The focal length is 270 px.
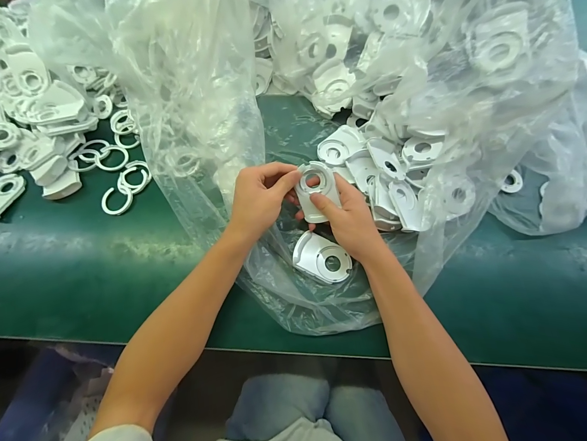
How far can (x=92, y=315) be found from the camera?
37.0cm

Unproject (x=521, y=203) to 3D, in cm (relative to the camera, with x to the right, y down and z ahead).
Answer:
(35.8, -2.7, 41.8)

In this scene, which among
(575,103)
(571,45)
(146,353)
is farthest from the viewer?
(575,103)

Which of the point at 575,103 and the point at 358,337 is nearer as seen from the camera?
the point at 358,337

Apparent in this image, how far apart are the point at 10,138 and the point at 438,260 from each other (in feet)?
2.453

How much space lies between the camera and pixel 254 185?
1.102ft

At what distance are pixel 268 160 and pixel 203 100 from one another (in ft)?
0.445

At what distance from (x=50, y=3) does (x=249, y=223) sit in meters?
0.543

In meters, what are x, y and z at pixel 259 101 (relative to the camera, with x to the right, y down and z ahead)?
(-0.066, -0.229, 0.513)

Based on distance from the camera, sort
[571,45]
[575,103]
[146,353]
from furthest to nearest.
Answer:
1. [575,103]
2. [571,45]
3. [146,353]

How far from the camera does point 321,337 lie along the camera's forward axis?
354 mm

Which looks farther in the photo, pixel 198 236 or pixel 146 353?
pixel 198 236

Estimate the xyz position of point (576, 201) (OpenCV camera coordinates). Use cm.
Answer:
(39.7, -2.6, 37.3)

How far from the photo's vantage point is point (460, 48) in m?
0.390

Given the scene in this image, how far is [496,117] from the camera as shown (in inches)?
16.78

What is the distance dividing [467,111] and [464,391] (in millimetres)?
348

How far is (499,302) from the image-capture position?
36.8 centimetres

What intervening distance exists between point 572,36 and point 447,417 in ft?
1.582

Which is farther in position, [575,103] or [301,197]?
[575,103]

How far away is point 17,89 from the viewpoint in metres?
0.491

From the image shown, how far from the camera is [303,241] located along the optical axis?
0.386m

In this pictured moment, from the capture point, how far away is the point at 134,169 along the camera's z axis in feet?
1.521

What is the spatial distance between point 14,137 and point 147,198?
28.8 centimetres
